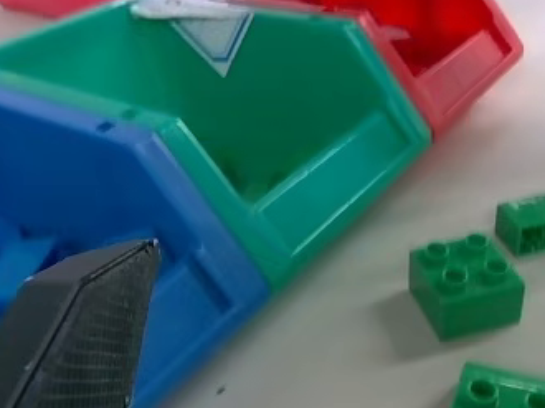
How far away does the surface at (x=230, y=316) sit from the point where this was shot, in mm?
197 mm
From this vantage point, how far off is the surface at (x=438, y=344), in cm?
22.8 cm
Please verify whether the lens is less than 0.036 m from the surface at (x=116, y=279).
no
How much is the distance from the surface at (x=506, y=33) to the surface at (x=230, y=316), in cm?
25.0 cm
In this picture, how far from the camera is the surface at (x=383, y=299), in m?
0.252 m
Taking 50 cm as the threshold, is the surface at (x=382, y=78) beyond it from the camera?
no
